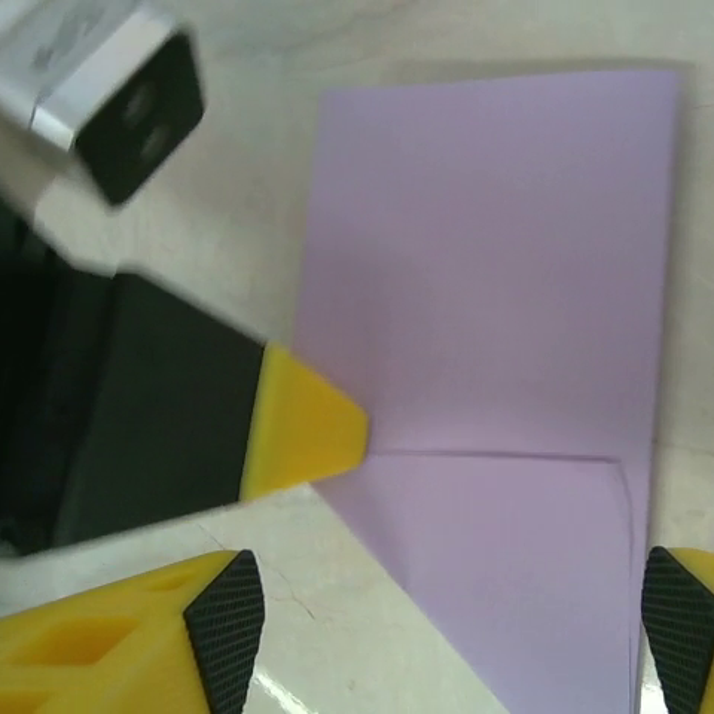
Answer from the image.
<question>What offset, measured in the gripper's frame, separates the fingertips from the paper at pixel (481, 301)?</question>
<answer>Move the gripper 0.4 inches to the right, 0.3 inches up and 4.1 inches forward.</answer>
